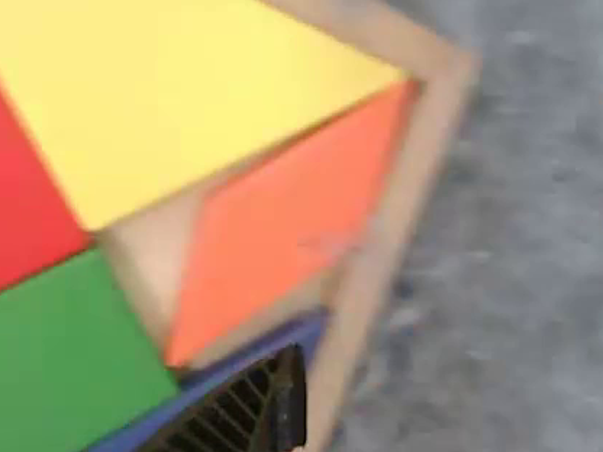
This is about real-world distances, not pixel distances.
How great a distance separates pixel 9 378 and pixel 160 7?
77 millimetres

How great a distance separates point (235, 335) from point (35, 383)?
0.041 meters

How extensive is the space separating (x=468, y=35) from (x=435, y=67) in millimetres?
11

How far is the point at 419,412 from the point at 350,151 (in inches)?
2.95

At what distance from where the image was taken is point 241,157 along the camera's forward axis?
0.450 ft

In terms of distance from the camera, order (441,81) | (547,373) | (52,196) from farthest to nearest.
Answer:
(547,373)
(441,81)
(52,196)

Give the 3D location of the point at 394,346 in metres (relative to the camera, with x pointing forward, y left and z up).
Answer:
(0.164, -0.024, -0.031)

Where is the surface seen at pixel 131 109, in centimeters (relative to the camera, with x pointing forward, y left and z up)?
(12.8, 3.2, 2.2)

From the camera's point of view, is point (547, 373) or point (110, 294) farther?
point (547, 373)

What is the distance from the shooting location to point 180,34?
0.128m

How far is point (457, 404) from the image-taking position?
0.579ft

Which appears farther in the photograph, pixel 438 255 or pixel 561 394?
pixel 561 394

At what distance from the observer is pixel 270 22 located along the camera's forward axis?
0.439 feet

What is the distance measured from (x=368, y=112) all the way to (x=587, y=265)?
0.279 feet

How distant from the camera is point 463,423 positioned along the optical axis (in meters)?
0.179

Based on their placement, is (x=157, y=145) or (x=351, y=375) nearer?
(x=157, y=145)

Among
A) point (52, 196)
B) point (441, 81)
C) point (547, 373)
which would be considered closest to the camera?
point (52, 196)

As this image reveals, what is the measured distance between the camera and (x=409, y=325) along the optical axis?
0.539 ft

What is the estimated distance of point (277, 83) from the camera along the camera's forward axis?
13.7 cm

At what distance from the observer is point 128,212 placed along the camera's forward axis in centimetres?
13.2

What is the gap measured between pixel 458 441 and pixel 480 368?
2.2cm

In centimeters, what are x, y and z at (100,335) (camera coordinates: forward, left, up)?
(13.6, 4.1, -2.2)

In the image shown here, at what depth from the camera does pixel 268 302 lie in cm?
14.6
